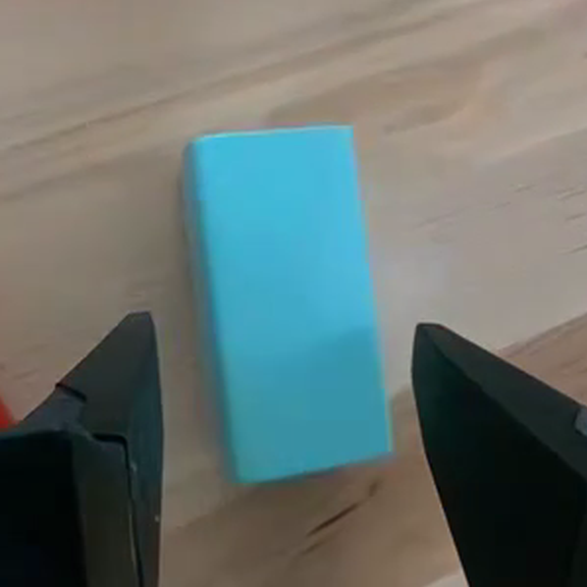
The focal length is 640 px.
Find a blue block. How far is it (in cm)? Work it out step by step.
Position in the image: (277, 222)
Edges: (264, 132), (309, 471)
Size in the image = sqrt((309 - 264)**2 + (471 - 132)**2) = 342 px
True size ~ 6.0 cm
Depth = focal length * true size / size in the image = 640 * 6.0 / 342 = 11.2 cm
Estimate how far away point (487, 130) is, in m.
0.149
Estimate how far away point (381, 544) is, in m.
0.137
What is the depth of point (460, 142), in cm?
14.7
